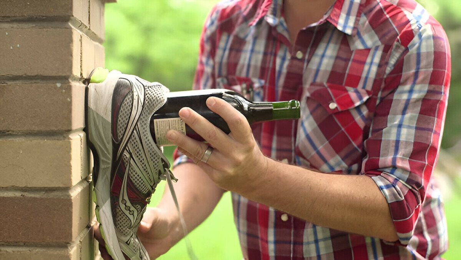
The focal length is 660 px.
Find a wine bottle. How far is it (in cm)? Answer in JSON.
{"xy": [200, 106], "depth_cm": 92.4}
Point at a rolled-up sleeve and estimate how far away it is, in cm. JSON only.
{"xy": [410, 123], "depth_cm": 109.3}
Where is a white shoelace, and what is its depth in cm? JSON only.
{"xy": [181, 218], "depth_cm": 97.9}
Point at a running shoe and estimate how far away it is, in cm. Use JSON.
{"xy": [124, 155], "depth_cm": 92.1}
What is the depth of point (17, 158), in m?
0.87
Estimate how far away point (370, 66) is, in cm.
115.7
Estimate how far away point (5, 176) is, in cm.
87.0
